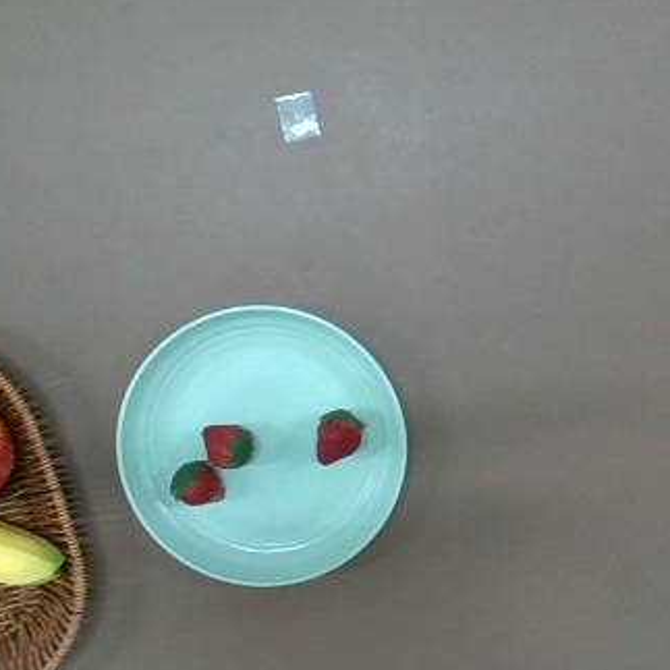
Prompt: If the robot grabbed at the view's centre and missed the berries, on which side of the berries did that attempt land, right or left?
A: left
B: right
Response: B

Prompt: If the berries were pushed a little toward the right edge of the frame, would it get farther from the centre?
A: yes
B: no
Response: B

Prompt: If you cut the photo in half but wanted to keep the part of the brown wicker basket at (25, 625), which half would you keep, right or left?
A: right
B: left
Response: B

